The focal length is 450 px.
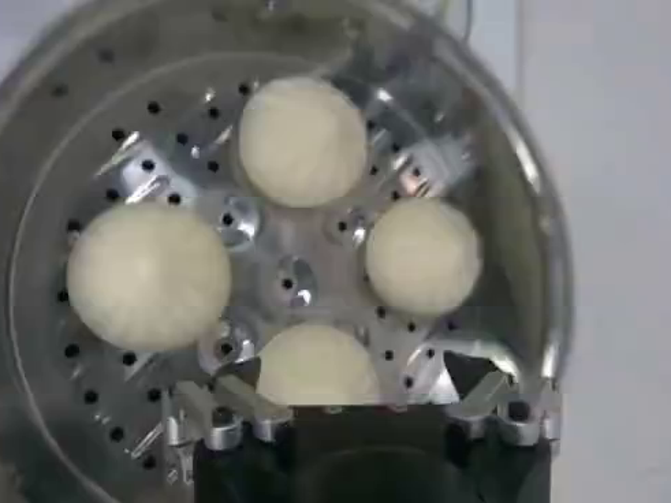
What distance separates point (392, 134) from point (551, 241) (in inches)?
4.70

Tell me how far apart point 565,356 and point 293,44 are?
0.237 meters

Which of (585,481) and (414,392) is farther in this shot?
(585,481)

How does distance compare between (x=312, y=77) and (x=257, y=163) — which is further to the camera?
(x=312, y=77)

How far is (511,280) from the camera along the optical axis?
0.265 m

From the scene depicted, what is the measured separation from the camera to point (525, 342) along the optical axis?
25.2 cm

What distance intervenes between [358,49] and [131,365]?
217 mm

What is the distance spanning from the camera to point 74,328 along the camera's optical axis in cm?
22.2

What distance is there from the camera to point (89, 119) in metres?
0.231

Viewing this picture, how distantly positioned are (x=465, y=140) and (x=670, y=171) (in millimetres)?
460

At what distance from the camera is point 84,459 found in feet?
0.693

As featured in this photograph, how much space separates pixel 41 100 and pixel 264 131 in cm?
10.0

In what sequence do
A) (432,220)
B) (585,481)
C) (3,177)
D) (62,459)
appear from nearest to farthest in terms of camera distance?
(3,177), (62,459), (432,220), (585,481)

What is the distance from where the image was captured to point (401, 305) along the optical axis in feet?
0.897

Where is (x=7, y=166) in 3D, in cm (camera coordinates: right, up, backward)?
(-13.5, 3.5, -18.1)

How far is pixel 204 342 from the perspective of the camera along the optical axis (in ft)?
0.804

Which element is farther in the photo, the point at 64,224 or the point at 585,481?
the point at 585,481

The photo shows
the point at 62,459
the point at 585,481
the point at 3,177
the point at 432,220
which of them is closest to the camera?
the point at 3,177

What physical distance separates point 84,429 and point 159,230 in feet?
0.354

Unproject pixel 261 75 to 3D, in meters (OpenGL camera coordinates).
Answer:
(-0.045, 0.108, -0.275)

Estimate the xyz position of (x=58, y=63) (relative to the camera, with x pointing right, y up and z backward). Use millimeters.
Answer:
(-110, 74, -175)

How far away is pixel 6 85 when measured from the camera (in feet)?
0.531

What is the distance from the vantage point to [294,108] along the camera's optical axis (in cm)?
23.5
